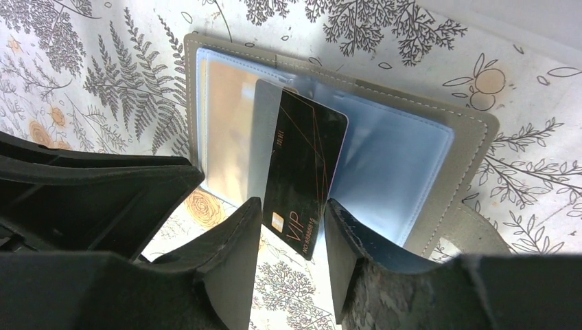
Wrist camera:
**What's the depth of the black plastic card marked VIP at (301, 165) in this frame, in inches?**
around 6.0 in

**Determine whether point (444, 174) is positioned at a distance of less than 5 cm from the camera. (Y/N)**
N

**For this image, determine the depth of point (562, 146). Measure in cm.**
around 11.2 cm

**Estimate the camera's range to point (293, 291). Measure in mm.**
around 214 mm

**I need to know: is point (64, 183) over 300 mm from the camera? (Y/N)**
N

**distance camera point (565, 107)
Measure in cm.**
around 10.7 cm

